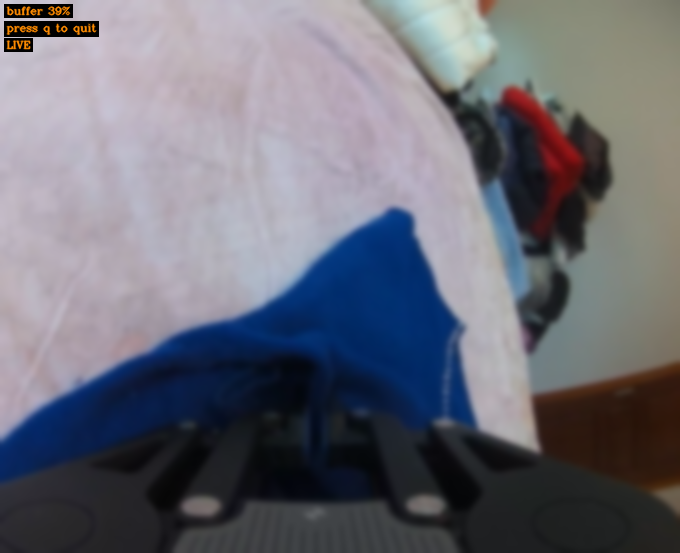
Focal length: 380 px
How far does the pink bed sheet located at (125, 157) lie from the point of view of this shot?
11.5 cm

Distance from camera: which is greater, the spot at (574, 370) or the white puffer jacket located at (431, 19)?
The spot at (574, 370)

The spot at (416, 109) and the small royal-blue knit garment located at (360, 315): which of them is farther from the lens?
The spot at (416, 109)

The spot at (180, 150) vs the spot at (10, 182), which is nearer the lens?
The spot at (10, 182)

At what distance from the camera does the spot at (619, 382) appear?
182.4 cm

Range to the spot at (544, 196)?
147.0 cm

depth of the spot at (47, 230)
8.8 cm

